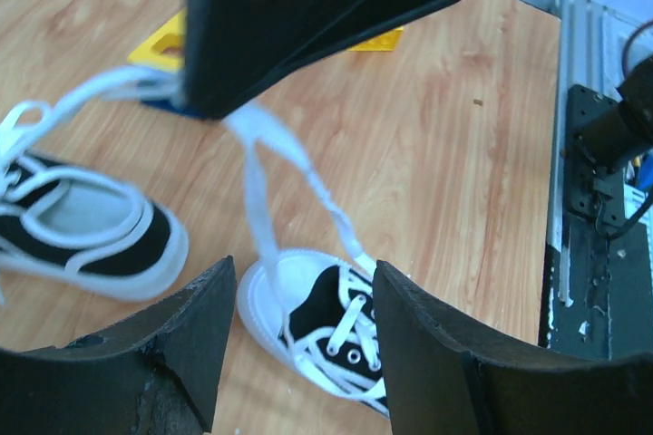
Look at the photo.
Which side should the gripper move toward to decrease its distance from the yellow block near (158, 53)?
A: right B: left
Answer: B
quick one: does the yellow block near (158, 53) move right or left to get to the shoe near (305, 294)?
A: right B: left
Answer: A
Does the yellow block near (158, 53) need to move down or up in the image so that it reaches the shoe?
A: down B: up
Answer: A
